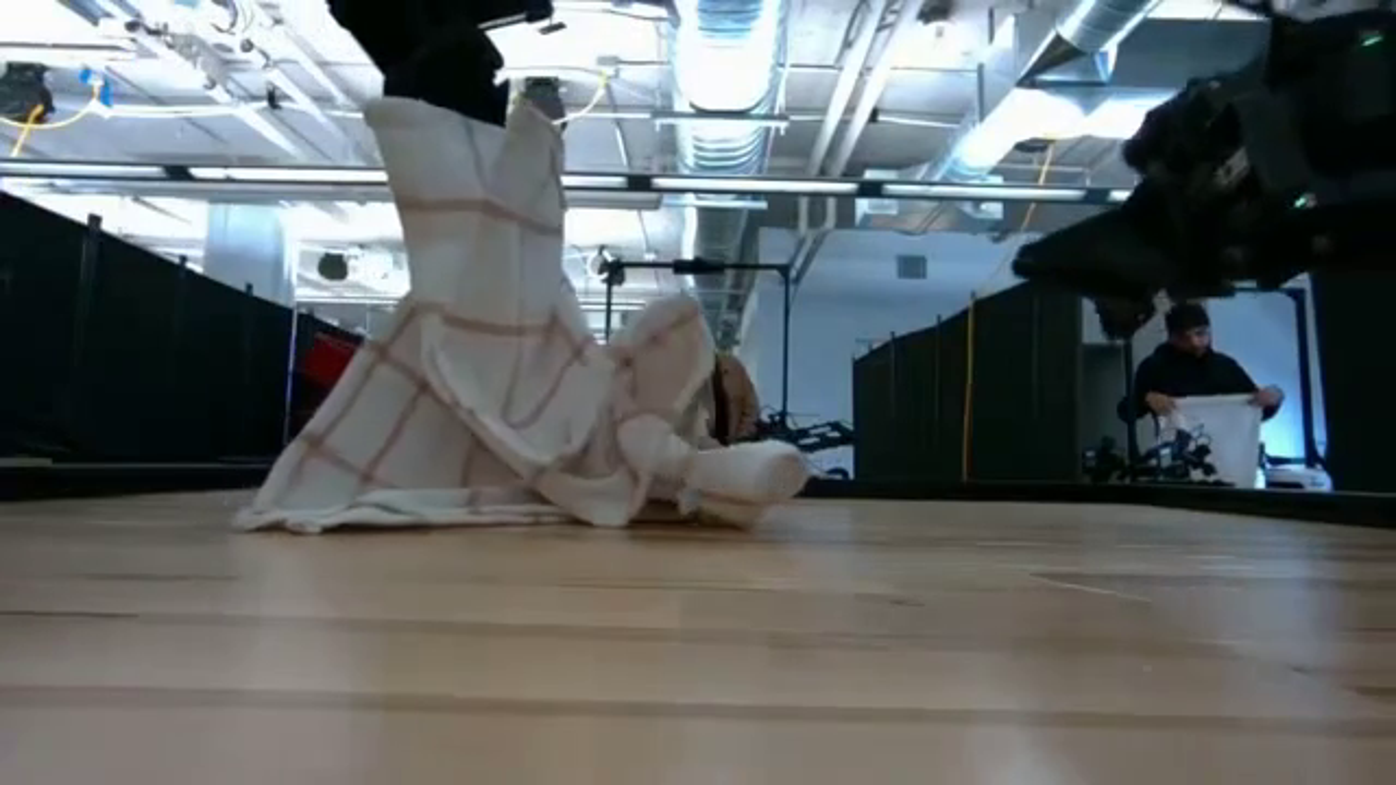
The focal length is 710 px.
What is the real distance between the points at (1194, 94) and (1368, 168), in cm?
9.2
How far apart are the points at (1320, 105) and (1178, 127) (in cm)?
6.9
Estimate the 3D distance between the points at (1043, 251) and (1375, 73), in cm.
17.9
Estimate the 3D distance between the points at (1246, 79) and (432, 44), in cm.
41.1
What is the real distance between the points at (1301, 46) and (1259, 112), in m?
0.12
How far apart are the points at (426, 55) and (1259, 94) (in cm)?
37.9
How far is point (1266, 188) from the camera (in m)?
0.30
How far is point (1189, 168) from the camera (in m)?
0.39
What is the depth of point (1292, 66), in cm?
38.6
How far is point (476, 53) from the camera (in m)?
0.34
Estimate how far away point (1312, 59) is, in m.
0.38
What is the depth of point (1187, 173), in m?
0.40
